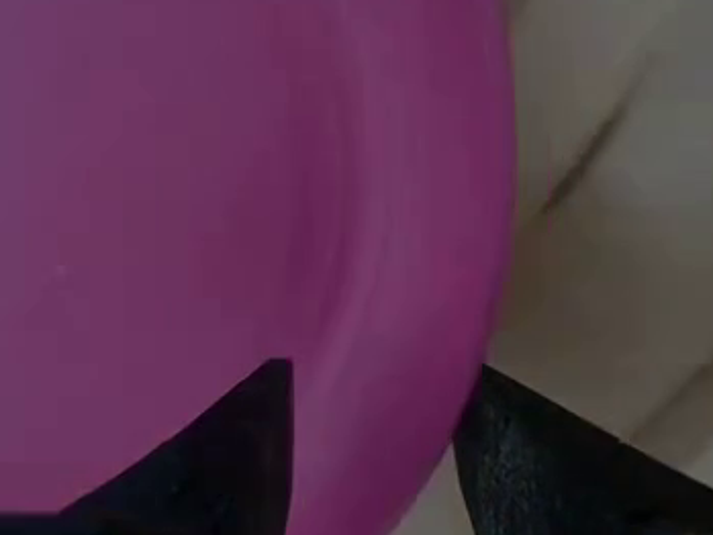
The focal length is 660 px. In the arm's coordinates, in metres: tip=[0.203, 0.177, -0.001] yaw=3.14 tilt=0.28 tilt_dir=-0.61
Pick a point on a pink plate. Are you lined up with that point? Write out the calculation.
Pink plate: pixel (88, 141)
Spot straight below the gripper: (384, 394)
Error right in the image ≈ -0.052 m
Error up in the image ≈ 0.042 m
Image right, in the arm's axes = (cos(yaw), sin(yaw)) = (cos(3.14), sin(3.14)) = (-1.000, 0.002)
Image up, in the arm's axes = (-sin(yaw), cos(yaw)) = (-0.002, -1.000)
Move = error right · image right + error up · image up = -0.052 · (-1.000, 0.002) + 0.042 · (-0.002, -1.000) = (0.052, -0.042) m
Goal = tip + move = (0.203, 0.177) + (0.052, -0.042) = (0.255, 0.135) m
Length of the move = √(0.052² + (-0.042)²) = 0.067 m
Lined up (within 0.02 m)? 0.067 ≥ 0.02, so no
